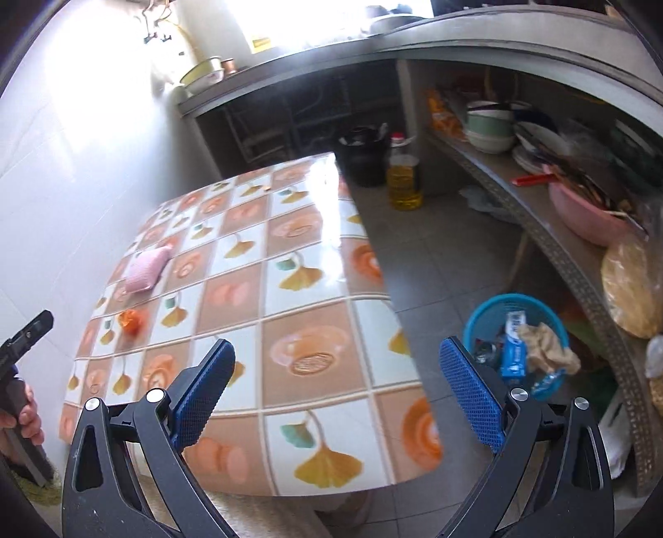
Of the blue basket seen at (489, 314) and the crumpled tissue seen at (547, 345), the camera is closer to the crumpled tissue.
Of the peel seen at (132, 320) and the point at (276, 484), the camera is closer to the point at (276, 484).
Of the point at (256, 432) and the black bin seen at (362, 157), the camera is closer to the point at (256, 432).
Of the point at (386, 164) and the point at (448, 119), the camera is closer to the point at (448, 119).
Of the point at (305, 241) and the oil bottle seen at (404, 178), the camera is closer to the point at (305, 241).
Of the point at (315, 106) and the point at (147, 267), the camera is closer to the point at (147, 267).
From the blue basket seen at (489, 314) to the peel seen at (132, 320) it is 0.702 meters.
